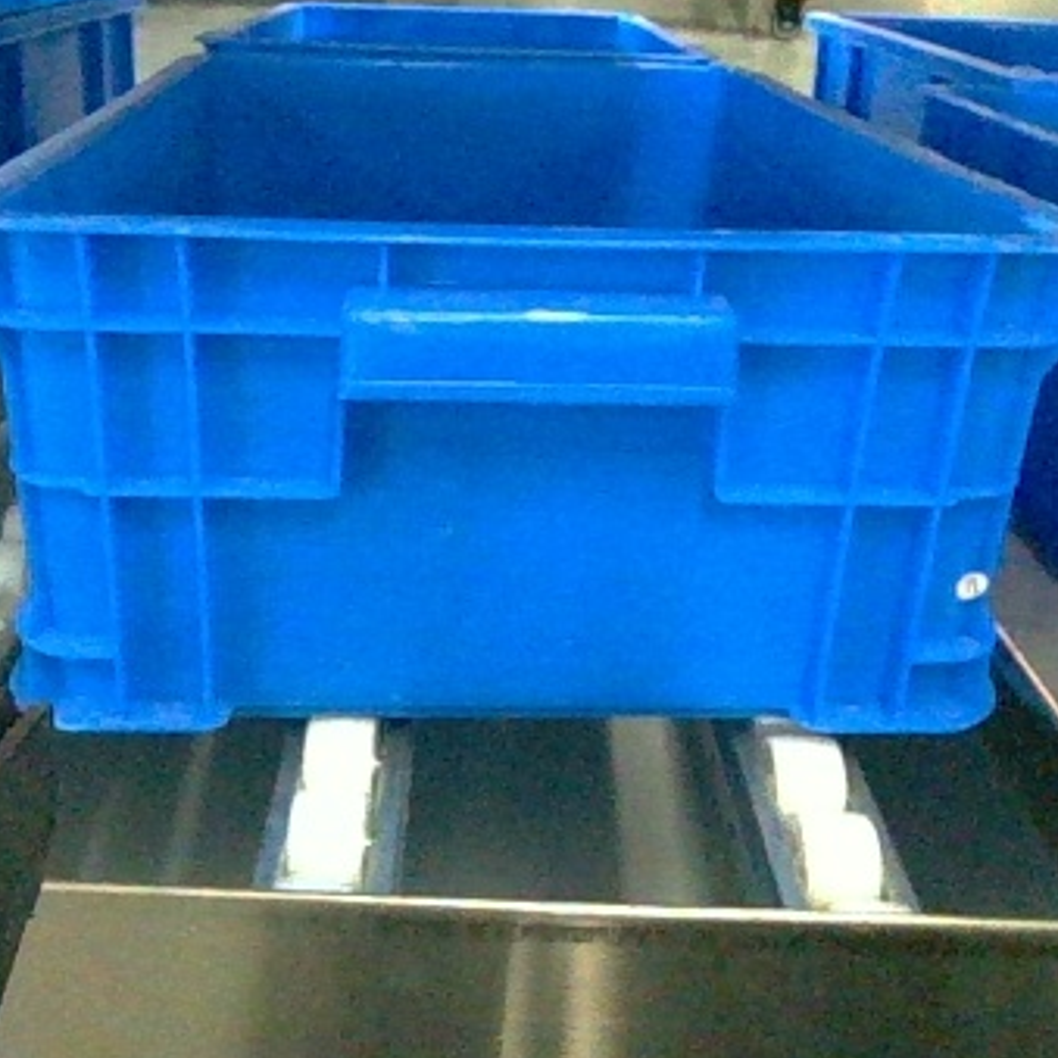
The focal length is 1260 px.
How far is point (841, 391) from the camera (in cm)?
35.5
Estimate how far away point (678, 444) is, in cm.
36.1
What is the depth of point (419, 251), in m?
0.333
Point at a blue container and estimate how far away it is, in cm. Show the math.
Pixel: (519, 419)
Endpoints: (1, 368), (1053, 368)
Apparent size = 1053 − 1 = 1052 px
Actual size ≈ 29.9 cm
Distance from the camera = focal length × actual size / apparent size = 1260 × 29.9 / 1052 = 35.8 cm
